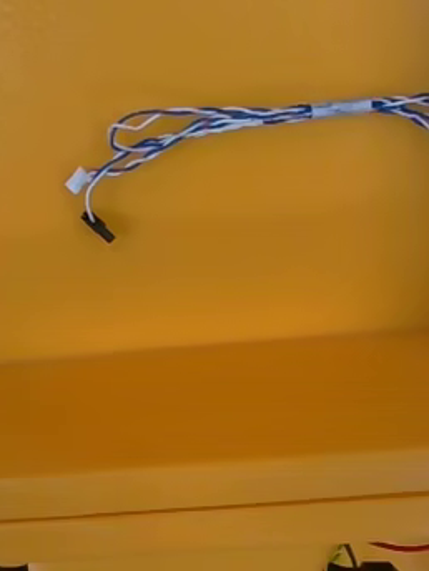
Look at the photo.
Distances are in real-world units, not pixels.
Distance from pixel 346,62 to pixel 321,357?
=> about 10.1 centimetres
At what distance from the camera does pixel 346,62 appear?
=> about 21.0 centimetres
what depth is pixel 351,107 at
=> about 21.2 centimetres
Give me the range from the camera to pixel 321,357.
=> about 23.6 centimetres
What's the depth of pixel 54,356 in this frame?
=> about 24.6 centimetres
